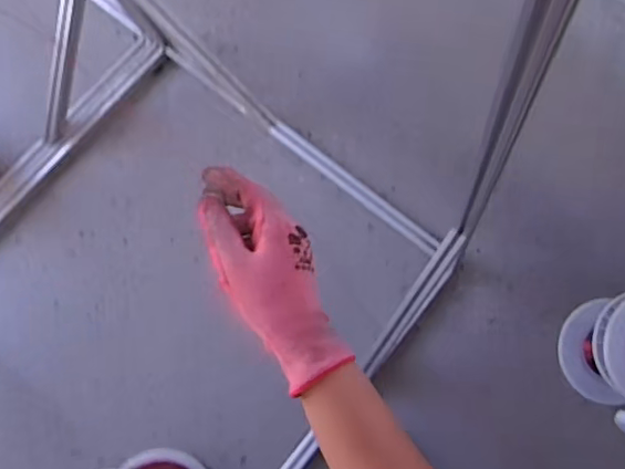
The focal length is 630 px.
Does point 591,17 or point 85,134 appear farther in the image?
point 85,134

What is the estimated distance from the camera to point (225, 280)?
43.0cm

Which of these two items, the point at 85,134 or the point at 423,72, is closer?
the point at 423,72

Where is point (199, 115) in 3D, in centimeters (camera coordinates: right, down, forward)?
(-22.9, -25.1, 138.9)

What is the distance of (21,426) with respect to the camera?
53.38 inches

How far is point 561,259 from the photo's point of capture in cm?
122.9

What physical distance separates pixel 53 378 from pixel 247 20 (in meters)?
0.851

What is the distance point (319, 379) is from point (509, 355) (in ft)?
3.077

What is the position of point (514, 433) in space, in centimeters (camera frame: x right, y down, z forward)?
(41.7, 41.1, 124.1)

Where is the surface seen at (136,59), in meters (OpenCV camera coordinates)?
(-0.368, -0.378, 1.446)

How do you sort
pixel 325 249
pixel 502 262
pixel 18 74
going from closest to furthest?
pixel 502 262 < pixel 325 249 < pixel 18 74

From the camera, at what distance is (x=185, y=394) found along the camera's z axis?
1303 mm

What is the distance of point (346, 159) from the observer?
1392mm

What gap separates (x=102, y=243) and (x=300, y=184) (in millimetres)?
425

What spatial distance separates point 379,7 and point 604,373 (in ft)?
2.941

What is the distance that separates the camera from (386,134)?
134.7 centimetres

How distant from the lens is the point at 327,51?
1.403 m

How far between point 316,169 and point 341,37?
30.7 centimetres

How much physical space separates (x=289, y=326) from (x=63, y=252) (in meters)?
1.107

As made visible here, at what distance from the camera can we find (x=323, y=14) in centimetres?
141.6

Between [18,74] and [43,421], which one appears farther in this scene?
[18,74]

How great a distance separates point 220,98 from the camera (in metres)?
1.386

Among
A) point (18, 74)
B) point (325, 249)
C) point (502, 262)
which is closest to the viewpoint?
point (502, 262)
